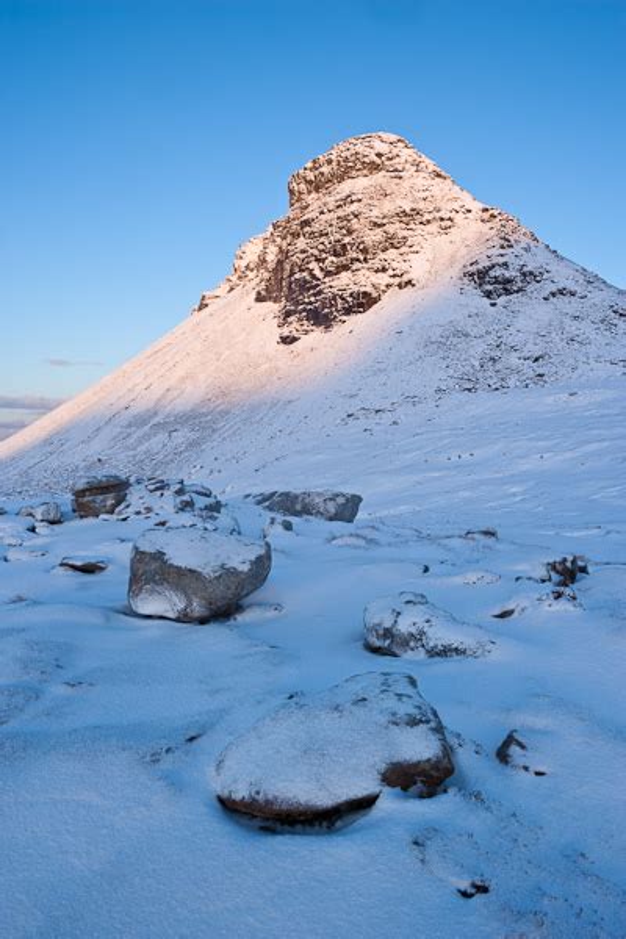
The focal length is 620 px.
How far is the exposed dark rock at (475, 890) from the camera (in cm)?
200.0
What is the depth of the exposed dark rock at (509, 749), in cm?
287.1
